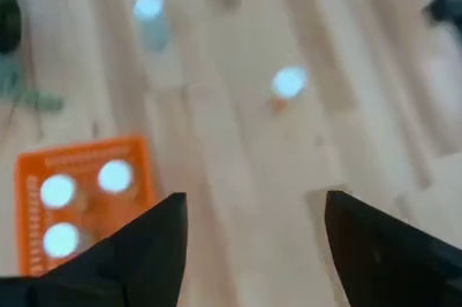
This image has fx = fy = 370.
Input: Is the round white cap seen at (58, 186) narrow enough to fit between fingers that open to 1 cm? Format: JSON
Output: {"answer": false}
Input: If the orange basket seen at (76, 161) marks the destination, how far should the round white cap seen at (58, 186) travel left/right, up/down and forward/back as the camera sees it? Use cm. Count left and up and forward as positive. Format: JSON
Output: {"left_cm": -0.8, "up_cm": 2.0, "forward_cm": 1.7}
